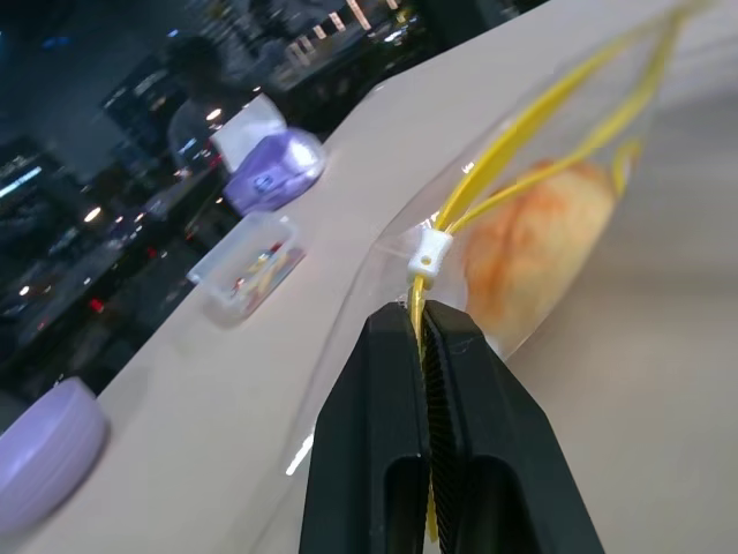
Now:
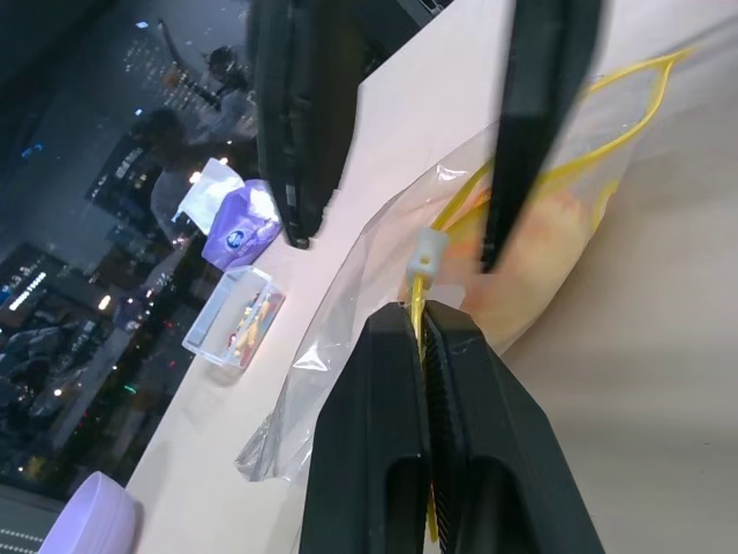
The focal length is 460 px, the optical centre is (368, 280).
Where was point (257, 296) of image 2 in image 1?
[278, 246]
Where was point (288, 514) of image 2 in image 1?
[285, 465]
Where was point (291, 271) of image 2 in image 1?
[315, 230]
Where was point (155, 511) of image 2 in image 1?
[124, 432]
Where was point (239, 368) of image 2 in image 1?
[242, 313]
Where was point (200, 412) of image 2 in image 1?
[189, 346]
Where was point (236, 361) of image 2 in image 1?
[241, 306]
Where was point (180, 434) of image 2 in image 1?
[163, 363]
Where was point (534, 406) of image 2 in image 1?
on the gripper
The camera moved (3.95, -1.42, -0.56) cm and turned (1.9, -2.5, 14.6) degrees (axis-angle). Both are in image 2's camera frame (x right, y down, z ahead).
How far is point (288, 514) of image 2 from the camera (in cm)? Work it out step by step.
Same point in image 1: (285, 465)
Lens distortion: small
Without the rotation = (285, 465) rotated by (-1.9, 2.5, -14.6) degrees = (356, 495)
Disparity in x = 356 - 288 = 68 px
Pixels from centre = 356 - 368 = -12 px
Depth = (focal length * move right - pixels from centre * move ahead) / disparity = (460 * 3.95 - (-12) * (-0.56)) / 68 = (1817 - 6.72) / 68 = 1810.28 / 68 = 26.6 cm
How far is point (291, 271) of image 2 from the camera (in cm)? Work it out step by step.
Same point in image 1: (315, 230)
Lens distortion: small
Without the rotation = (315, 230) rotated by (-1.9, 2.5, -14.6) degrees = (326, 258)
Disparity in x = 326 - 291 = 35 px
Pixels from centre = 326 - 368 = -42 px
Depth = (focal length * move right - pixels from centre * move ahead) / disparity = (460 * 3.95 - (-42) * (-0.56)) / 35 = (1817 - 23.52) / 35 = 1793.48 / 35 = 51.2 cm
